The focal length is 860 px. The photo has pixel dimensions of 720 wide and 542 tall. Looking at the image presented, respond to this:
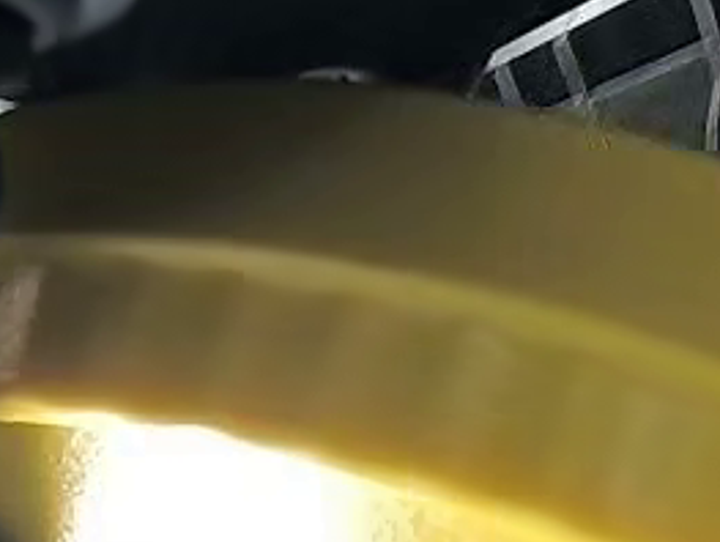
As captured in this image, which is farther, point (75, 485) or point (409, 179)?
point (75, 485)

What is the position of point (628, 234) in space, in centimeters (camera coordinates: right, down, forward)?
(2.2, -0.3, 8.0)

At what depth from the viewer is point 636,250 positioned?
0.079 meters

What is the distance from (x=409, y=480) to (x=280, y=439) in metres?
0.011

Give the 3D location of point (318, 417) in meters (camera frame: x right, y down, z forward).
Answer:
(-0.003, 0.012, 0.069)

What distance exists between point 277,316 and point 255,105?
25mm

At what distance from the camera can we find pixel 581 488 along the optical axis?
2.66 inches

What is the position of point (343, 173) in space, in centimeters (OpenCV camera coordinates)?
(-0.2, -0.9, 8.2)

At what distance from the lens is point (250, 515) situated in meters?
0.134

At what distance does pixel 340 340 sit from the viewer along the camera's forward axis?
72mm

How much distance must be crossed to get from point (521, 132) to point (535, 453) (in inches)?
1.24

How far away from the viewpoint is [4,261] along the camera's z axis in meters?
0.078

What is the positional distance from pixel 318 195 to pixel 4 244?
0.030m

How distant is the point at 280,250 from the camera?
0.244ft

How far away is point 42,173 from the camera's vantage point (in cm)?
8.5

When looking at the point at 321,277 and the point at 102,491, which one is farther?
the point at 102,491

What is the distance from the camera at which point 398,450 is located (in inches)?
2.69

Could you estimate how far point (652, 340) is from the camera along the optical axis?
0.247 ft

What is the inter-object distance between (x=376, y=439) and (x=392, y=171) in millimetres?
26
